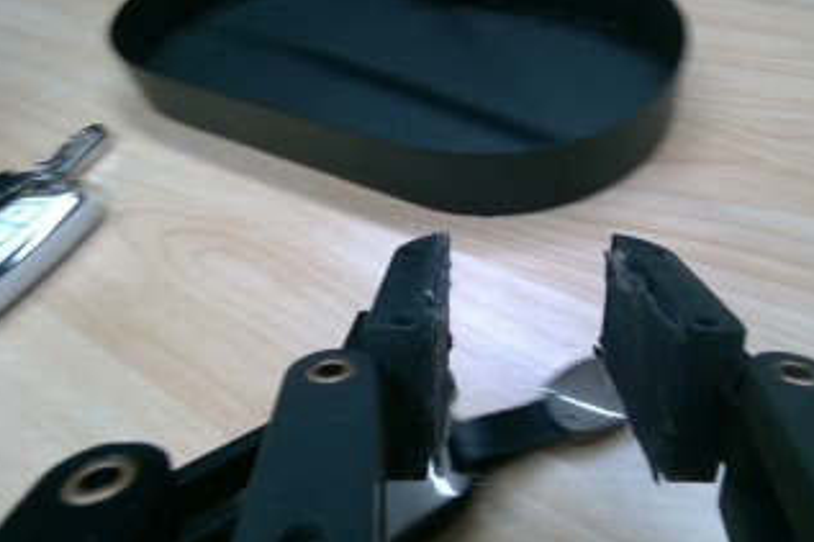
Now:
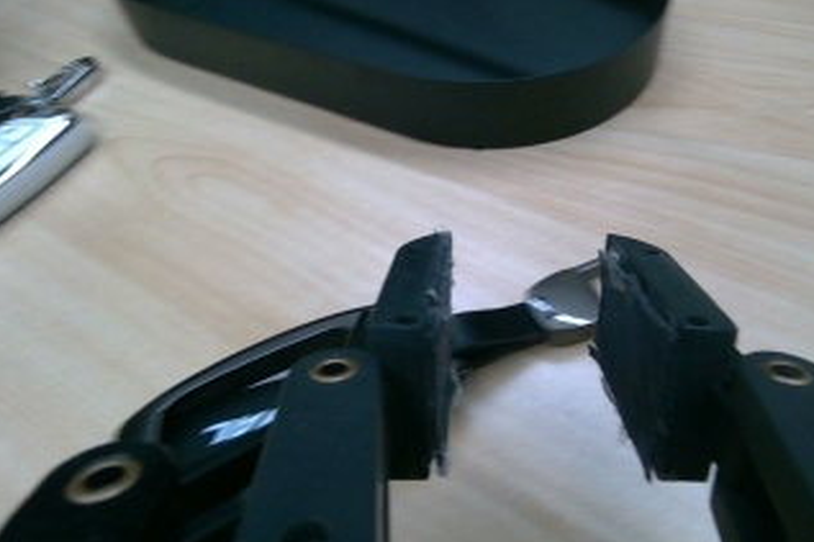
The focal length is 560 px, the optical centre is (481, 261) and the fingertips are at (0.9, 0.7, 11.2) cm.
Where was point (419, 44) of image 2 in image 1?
[428, 99]
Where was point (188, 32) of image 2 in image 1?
[193, 98]
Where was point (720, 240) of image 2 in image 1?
[748, 316]
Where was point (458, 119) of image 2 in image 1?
[467, 186]
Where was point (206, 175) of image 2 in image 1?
[213, 251]
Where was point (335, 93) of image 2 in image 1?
[341, 159]
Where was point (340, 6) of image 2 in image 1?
[347, 59]
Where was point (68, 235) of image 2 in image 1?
[75, 319]
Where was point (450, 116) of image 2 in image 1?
[459, 183]
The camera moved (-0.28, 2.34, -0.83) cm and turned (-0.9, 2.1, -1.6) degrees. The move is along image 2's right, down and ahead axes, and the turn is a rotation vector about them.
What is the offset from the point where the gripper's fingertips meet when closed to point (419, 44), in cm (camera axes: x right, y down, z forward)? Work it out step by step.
In image 1: (428, 99)
Lens distortion: small
Without the rotation = (428, 99) rotated by (0.9, -2.1, 1.6) degrees = (412, 87)
Disparity in y = 87 − 44 = 43 px
Pixels from centre = 87 − 261 = -174 px
Depth = (focal length × move down − pixels from centre × move ahead) ÷ disparity = (560 × 2.34 − (-174) × (-0.83)) ÷ 43 = (1310.4 − 144.42) ÷ 43 = 1165.98 ÷ 43 = 27.1 cm
Right of the camera = (x − centre x) × depth ÷ focal length = (419 − 481) × 27.1 ÷ 560 = -3.0 cm
Down from the camera = (y − centre y) × depth ÷ focal length = (44 − 261) × 27.1 ÷ 560 = -10.5 cm
From the fingertips = (right, down, depth) − fingertips = (-3.0, -10.5, 27.1) − (0.9, 0.7, 11.2) = (-3.9, -11.2, 15.9) cm
Between the fingers? no
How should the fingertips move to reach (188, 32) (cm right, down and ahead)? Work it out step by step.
In image 1: (193, 98)
Lens distortion: small
Without the rotation = (193, 98) rotated by (0.9, -2.1, 1.6) degrees = (170, 77)
Disparity in y = 77 − 32 = 45 px
Pixels from centre = 77 − 261 = -184 px
Depth = (focal length × move down − pixels from centre × move ahead) ÷ disparity = (560 × 2.34 − (-184) × (-0.83)) ÷ 45 = (1310.4 − 152.72) ÷ 45 = 1157.68 ÷ 45 = 25.7 cm
Right of the camera ≈ -13.5 cm
Down from the camera ≈ -10.7 cm
From the fingertips = (right, down, depth) − fingertips = (-13.5, -10.7, 25.7) − (0.9, 0.7, 11.2) = (-14.4, -11.4, 14.5) cm
Between the fingers? no
